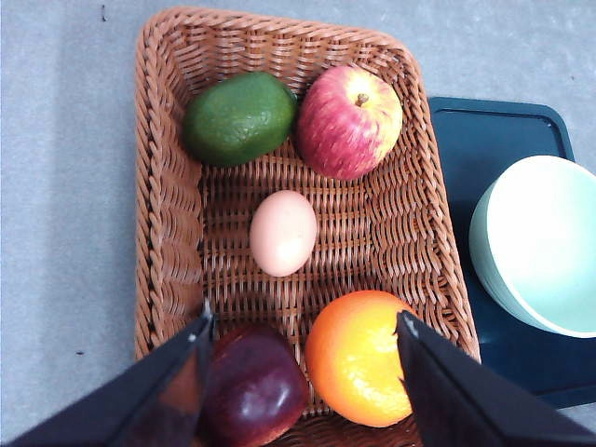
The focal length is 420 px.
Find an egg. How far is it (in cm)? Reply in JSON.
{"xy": [284, 219], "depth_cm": 26.9}
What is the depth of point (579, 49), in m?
0.479
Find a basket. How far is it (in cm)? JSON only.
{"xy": [386, 235], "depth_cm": 31.6}
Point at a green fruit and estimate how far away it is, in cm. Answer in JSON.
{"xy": [240, 118], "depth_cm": 26.4}
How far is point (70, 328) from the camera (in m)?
0.263
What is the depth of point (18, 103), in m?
0.292
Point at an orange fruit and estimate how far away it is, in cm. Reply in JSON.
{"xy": [352, 358], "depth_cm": 23.7}
